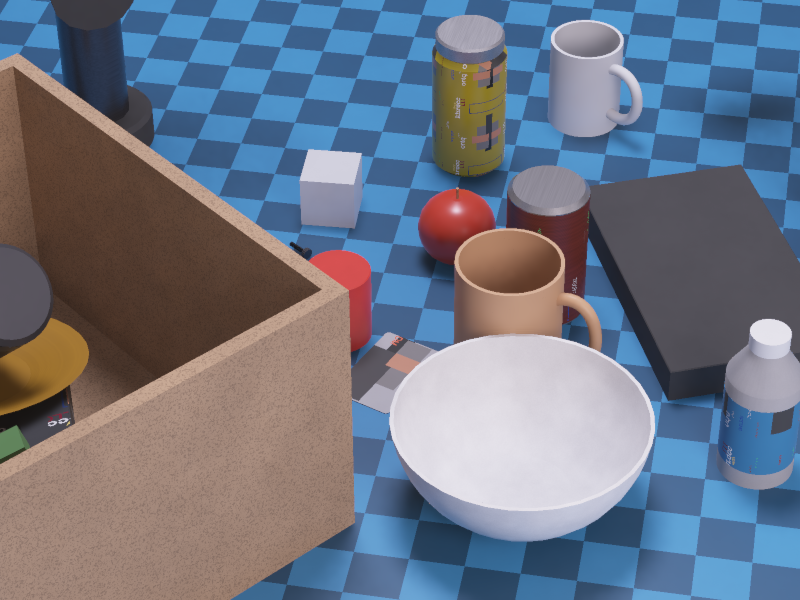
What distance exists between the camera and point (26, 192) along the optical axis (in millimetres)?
1838

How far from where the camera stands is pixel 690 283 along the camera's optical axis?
1.85 metres

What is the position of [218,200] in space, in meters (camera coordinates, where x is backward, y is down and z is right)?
(-1.626, -0.071, -0.130)

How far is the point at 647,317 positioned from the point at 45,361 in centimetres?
48.4

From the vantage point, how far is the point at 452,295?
1.89m

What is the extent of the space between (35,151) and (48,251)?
100 millimetres

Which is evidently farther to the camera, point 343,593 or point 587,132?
point 587,132

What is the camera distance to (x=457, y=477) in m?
1.71

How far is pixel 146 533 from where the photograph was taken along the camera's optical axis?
1.52 m

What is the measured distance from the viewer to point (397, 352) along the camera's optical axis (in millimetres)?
1833

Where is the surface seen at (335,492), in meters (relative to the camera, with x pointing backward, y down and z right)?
(-1.647, 0.140, -0.047)

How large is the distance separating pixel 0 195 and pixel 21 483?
46.0 centimetres

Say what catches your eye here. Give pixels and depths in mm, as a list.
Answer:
- bowl [521,434]: 1742 mm
- cube [331,188]: 1940 mm

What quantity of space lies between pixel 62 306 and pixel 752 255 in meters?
0.57

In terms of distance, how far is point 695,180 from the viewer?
6.443 feet

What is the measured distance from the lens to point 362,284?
1799 mm

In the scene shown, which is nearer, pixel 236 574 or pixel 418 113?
pixel 236 574

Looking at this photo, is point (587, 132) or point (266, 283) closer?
point (266, 283)
